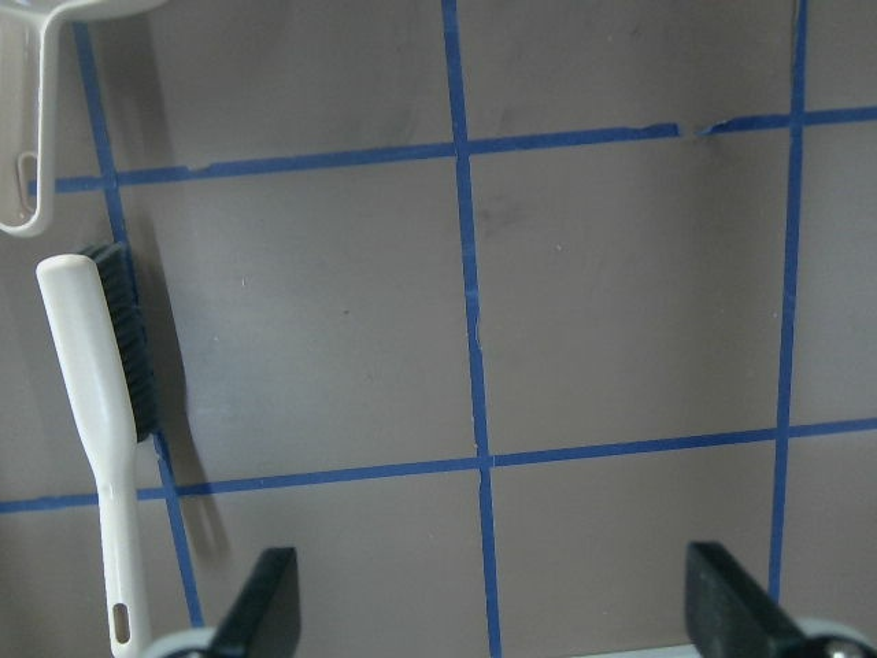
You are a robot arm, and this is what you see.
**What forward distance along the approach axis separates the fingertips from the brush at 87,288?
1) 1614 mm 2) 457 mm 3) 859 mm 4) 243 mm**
4) 243 mm

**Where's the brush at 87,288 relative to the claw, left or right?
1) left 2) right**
1) left

